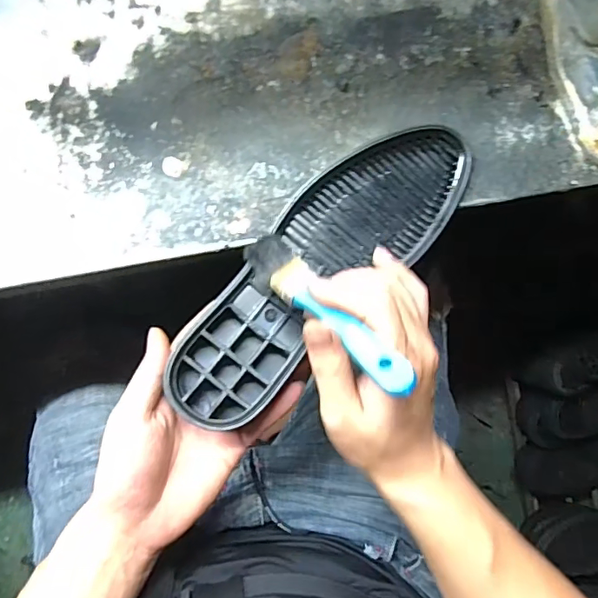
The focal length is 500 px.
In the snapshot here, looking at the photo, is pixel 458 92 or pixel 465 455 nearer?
pixel 458 92

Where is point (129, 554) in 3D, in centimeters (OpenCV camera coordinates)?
(-11.3, 17.0, 33.1)

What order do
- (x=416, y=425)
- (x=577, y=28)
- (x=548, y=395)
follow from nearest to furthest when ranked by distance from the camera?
(x=416, y=425) → (x=577, y=28) → (x=548, y=395)

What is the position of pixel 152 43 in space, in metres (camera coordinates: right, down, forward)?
(-0.112, -0.196, 0.380)

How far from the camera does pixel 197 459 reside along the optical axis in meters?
0.36

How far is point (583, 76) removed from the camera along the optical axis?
37.2 centimetres

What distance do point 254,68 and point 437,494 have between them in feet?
1.11

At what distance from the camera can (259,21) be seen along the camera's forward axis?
0.39 meters

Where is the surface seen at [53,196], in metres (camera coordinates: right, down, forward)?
(-0.181, -0.075, 0.367)

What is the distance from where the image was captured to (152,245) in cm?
37.1

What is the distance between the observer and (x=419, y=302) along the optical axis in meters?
0.34

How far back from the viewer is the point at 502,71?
401mm

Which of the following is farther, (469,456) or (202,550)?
(469,456)

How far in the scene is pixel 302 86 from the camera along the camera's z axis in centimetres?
38.7

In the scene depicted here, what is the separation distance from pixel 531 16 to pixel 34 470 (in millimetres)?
652

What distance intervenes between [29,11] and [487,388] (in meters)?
1.05

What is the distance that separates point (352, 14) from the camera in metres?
0.39

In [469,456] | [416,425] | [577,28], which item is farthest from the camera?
[469,456]

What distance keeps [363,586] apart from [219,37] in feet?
1.48

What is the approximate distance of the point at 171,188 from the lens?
37.5 centimetres

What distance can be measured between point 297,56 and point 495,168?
0.18m

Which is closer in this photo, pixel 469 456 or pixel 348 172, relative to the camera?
pixel 348 172

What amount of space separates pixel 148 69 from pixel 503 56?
0.28 meters
